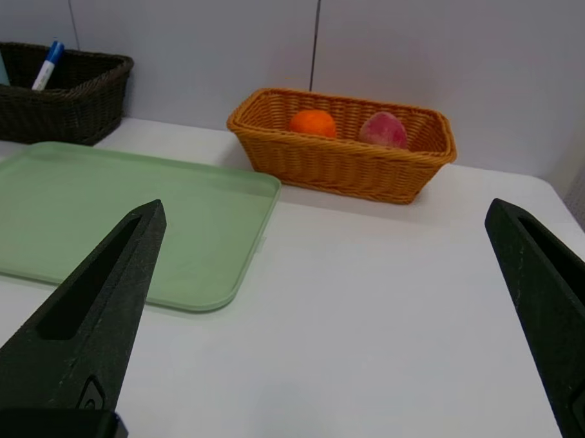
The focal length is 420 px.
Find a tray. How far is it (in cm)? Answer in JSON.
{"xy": [17, 224], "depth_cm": 46.1}
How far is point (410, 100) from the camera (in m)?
0.652
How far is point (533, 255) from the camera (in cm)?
10.2
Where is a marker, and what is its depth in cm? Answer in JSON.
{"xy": [57, 49], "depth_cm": 67.9}
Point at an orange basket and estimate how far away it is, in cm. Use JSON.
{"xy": [343, 166], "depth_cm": 53.9}
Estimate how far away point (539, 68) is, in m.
0.593
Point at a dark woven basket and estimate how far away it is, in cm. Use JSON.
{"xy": [68, 113], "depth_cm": 58.6}
